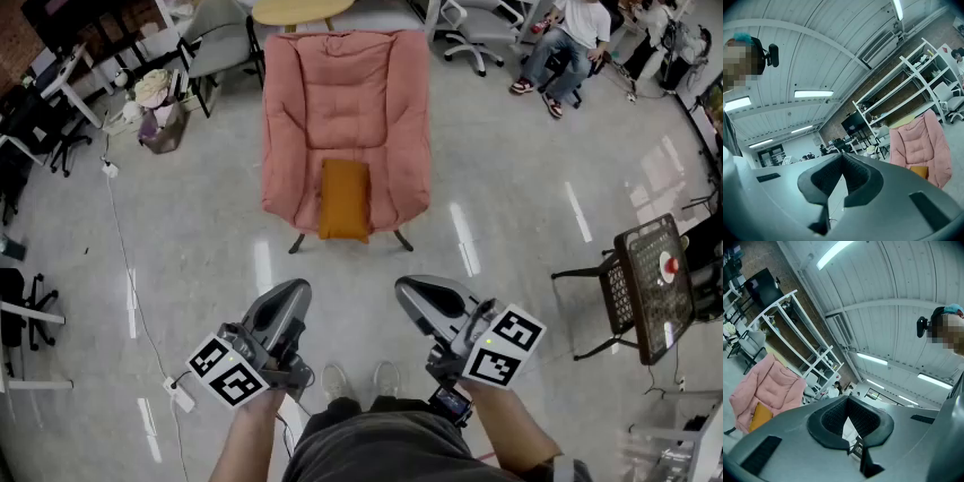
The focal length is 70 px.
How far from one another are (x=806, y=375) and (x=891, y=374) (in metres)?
3.58

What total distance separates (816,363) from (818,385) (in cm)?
105.3

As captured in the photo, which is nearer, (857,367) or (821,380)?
(821,380)

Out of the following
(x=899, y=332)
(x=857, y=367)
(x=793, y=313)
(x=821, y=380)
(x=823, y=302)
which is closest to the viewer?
(x=899, y=332)

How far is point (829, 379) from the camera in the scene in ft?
9.84

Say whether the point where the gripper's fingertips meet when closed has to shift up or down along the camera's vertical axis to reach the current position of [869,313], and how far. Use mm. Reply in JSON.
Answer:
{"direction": "up", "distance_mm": 1333}

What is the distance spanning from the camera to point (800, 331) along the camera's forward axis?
2.18 meters

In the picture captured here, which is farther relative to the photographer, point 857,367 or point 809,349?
point 857,367

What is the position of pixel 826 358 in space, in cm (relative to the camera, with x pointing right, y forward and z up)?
(-63.9, 259.9, 9.6)

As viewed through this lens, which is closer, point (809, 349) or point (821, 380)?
point (809, 349)

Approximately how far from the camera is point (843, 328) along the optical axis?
8.095 feet

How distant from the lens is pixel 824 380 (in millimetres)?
3045

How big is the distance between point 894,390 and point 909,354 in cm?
303.9

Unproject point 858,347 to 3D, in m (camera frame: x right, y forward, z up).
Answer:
(0.658, 2.976, 0.581)

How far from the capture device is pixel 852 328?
241.4cm

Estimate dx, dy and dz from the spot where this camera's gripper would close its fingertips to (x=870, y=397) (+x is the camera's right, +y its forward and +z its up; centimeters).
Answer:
(222.8, 510.5, -296.4)

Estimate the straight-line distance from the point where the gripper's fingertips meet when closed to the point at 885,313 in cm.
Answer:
195.2

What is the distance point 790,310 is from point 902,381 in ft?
16.24

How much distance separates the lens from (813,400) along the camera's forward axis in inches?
96.77

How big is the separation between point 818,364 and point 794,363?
3.143ft

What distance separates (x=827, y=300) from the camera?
79.78 inches

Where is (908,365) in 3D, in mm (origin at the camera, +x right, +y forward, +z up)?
(2184, 1877, -124)

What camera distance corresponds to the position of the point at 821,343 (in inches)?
108.37

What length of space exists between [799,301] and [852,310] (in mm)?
1814

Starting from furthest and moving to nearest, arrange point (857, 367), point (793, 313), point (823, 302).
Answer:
point (857, 367)
point (823, 302)
point (793, 313)

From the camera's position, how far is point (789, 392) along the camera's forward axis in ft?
2.47

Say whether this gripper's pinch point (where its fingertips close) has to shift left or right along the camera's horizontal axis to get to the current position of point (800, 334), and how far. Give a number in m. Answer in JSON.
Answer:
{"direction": "left", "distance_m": 1.167}
